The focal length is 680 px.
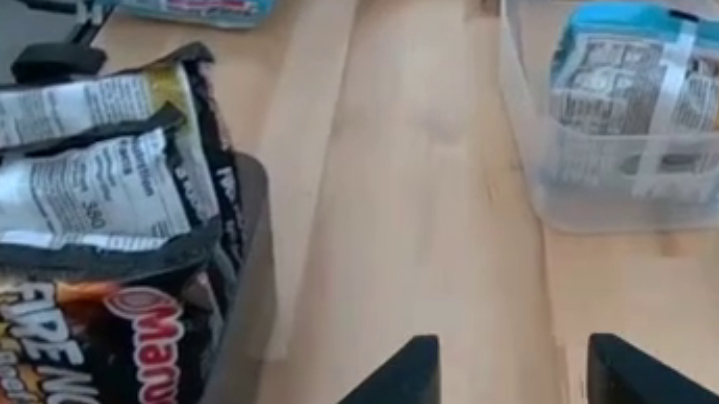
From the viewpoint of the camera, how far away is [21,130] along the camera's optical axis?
0.304 m

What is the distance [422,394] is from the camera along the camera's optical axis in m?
0.079

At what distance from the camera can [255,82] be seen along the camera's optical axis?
0.516 meters

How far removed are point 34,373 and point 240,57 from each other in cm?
34.2

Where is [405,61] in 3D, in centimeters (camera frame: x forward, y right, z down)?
(52.9, 3.7, -10.8)

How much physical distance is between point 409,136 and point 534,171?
0.099m

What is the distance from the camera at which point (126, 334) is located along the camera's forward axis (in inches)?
9.62

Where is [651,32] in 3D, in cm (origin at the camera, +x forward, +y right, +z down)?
(32.5, 14.6, -8.5)

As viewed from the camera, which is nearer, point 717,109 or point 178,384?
point 178,384

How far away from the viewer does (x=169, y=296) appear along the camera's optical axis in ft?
0.803

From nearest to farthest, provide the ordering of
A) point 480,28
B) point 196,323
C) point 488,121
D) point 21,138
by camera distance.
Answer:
point 196,323, point 21,138, point 488,121, point 480,28

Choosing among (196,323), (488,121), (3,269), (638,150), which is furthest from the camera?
(488,121)

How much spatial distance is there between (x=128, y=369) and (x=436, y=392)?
0.189 metres

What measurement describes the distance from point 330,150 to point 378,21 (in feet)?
0.545

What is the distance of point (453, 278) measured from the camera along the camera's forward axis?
37.6cm

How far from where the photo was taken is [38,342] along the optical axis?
235mm

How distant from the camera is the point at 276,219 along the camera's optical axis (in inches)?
16.32

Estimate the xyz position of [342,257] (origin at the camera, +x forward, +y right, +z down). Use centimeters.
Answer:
(39.1, -0.8, 3.2)

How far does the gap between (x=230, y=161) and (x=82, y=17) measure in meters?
0.331

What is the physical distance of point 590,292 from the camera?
363 mm

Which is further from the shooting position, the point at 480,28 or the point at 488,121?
the point at 480,28

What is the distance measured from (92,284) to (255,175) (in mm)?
107

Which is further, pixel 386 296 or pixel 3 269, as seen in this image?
pixel 386 296
